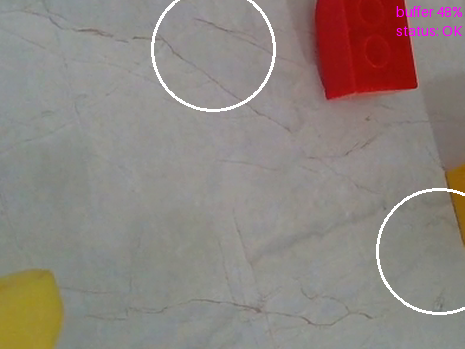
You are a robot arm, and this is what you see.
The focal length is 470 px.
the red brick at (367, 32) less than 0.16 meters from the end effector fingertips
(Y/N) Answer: Y
